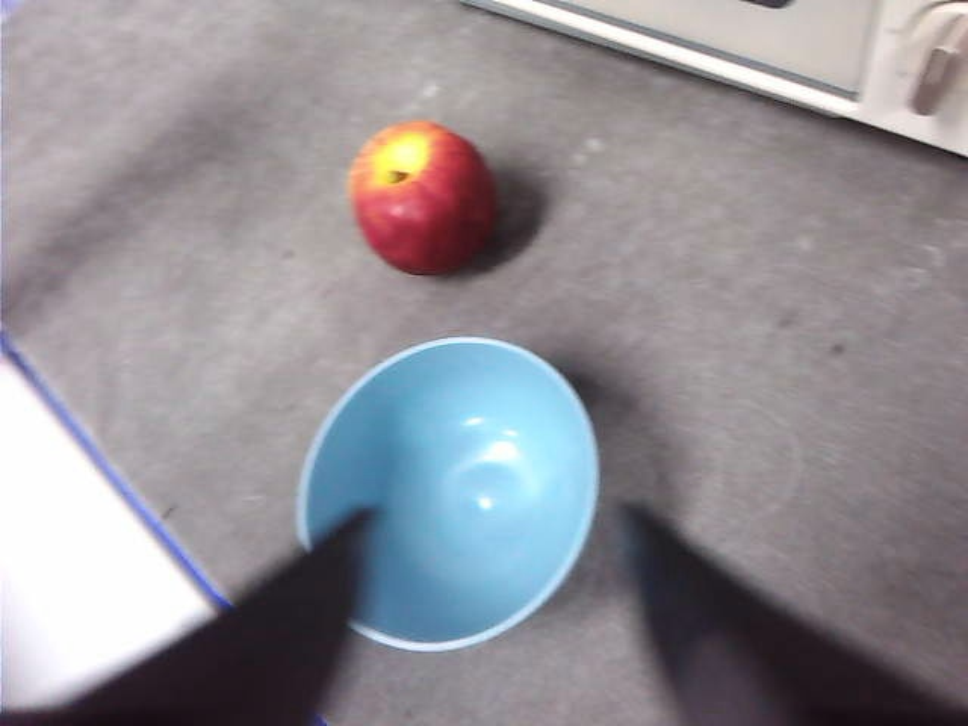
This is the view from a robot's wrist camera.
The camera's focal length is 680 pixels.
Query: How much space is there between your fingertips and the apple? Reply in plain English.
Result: The Euclidean distance from the gripper fingertips to the apple is 23.3 centimetres.
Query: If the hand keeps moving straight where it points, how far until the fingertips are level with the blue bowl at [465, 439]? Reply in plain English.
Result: Counting only the direction the gripper points, the blue bowl is ahead of the jaw tips by 17.5 centimetres.
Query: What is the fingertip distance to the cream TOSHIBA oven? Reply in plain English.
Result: The straight-line distance between the gripper tips and the cream TOSHIBA oven is 25.9 centimetres.
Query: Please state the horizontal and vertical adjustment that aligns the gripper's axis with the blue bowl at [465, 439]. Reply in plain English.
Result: The in-plane displacement from the gripper axis to the blue bowl at [465, 439] amounts to 1.5 centimetres to the left and 7.5 centimetres down.
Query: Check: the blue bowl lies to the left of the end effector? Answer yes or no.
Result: yes
